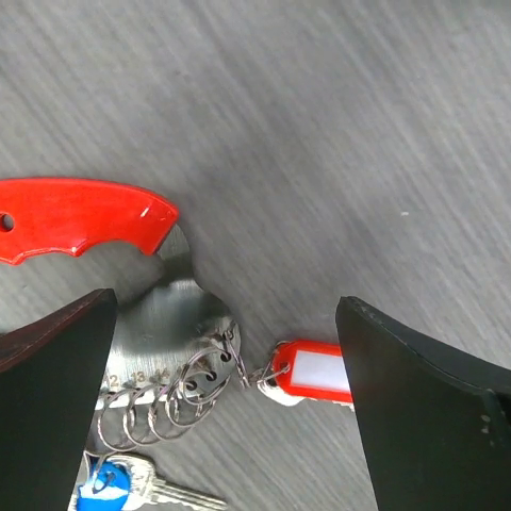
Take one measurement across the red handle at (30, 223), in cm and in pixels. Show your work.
Actual size ≈ 2.6 cm
Edge pixels: (25, 178), (34, 255)
Size in the image = √((34 - 25)² + (255 - 178)²) = 78 px
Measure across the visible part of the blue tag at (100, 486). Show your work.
Actual size ≈ 1.9 cm
Edge pixels: (82, 486), (130, 486)
Size in the image = 130 - 82 = 48 px
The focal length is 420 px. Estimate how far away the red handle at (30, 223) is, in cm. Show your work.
Depth = focal length · actual size / size in the image = 420 · 2.6 / 78 = 14.0 cm
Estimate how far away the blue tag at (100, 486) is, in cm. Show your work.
Depth = focal length · actual size / size in the image = 420 · 1.9 / 48 = 16.6 cm
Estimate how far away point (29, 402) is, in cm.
9.0
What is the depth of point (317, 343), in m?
0.16
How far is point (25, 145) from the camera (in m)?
0.14
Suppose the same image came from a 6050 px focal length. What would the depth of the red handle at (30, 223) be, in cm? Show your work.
Depth = focal length · actual size / size in the image = 6050 · 2.6 / 78 = 201.7 cm
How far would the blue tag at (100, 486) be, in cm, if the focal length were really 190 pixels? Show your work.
Depth = focal length · actual size / size in the image = 190 · 1.9 / 48 = 7.5 cm
